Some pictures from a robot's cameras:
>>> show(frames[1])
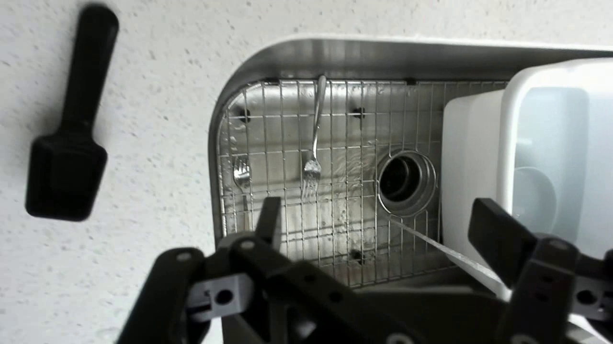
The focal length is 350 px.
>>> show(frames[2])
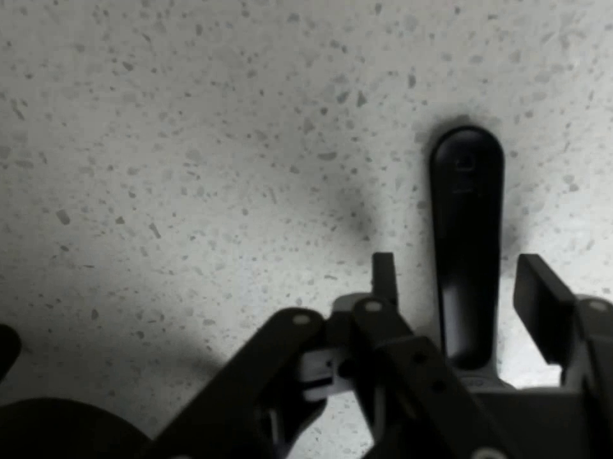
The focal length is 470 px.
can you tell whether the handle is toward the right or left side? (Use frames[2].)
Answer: Right
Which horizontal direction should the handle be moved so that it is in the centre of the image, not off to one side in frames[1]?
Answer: Right
